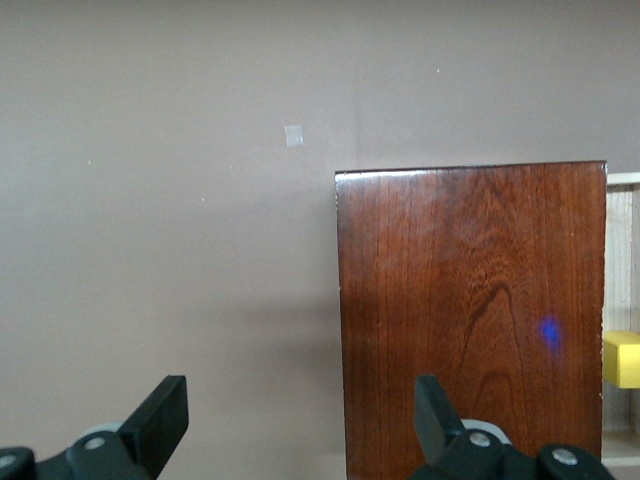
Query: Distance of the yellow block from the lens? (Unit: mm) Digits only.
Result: 422
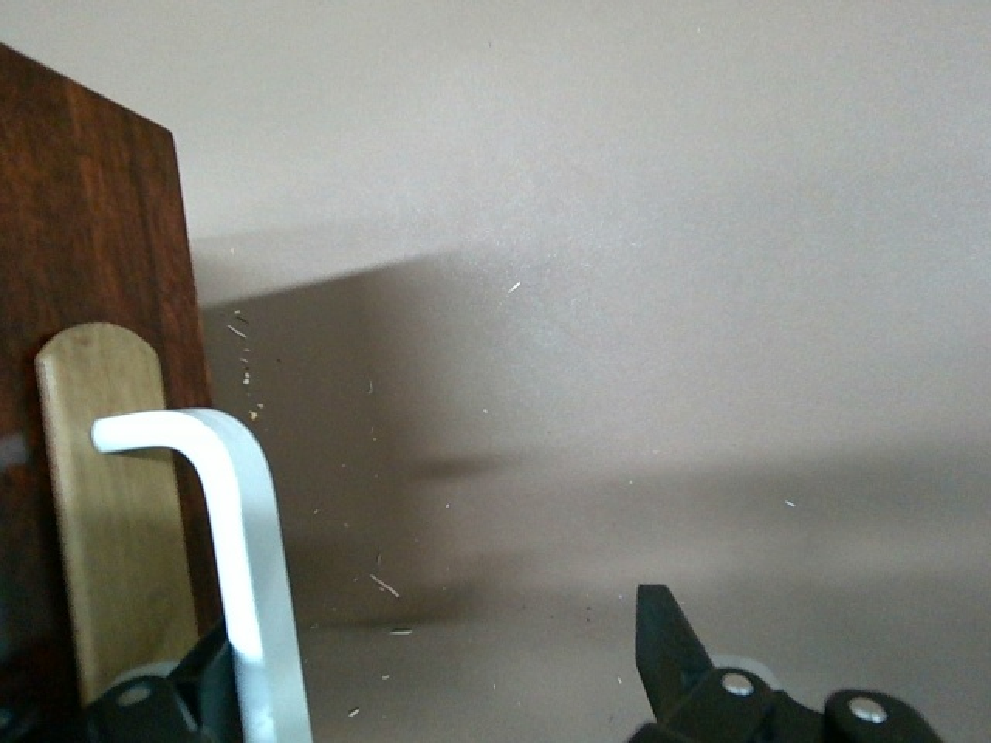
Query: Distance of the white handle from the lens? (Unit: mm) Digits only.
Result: 120
